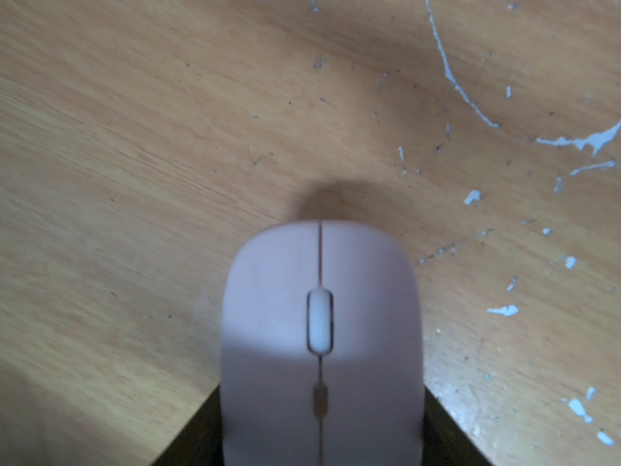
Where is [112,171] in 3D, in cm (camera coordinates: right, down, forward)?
(-8.9, -2.6, 11.9)

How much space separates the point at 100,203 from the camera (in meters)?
0.120

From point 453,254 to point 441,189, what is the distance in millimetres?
25

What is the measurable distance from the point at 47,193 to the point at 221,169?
0.084m

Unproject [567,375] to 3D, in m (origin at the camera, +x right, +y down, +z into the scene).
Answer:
(0.104, 0.054, 0.103)

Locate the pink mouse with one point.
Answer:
[268, 322]

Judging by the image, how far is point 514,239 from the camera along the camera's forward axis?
0.103 meters

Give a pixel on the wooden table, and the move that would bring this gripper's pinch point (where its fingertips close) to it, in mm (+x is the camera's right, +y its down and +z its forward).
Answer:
(94,160), offset (-99, -82, 25)

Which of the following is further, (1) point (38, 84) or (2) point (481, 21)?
(1) point (38, 84)

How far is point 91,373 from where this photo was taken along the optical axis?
4.89 inches

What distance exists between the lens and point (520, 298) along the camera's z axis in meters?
0.103

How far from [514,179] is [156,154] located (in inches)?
5.89

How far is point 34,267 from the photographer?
12.5 centimetres

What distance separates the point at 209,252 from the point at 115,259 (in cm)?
4.5

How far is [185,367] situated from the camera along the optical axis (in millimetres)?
119

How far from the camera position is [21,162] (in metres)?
0.124

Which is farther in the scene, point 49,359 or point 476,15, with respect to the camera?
point 49,359

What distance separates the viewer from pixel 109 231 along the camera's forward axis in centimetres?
12.0
